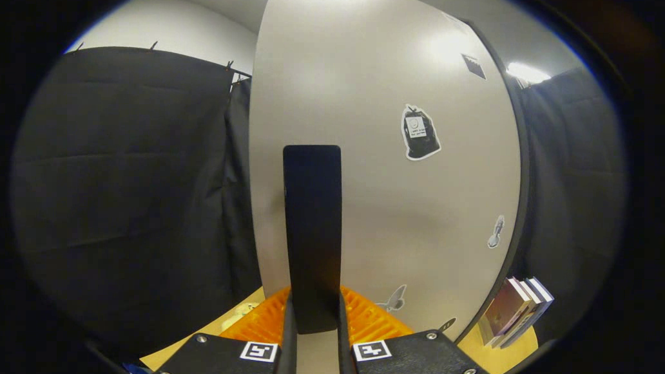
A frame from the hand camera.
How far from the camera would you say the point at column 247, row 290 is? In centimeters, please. Roughly 99.9 centimeters.
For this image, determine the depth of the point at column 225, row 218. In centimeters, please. Estimated at 106.4 centimeters.
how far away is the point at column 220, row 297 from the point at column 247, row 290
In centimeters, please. I'd say 21.1 centimeters.
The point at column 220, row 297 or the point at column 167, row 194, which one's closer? The point at column 167, row 194, I think.
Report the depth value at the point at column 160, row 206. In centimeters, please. Looks like 80.0 centimeters.
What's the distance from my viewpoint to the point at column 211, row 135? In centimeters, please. Its depth is about 110.3 centimeters.
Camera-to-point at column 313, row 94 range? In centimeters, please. That's 14.3 centimeters.
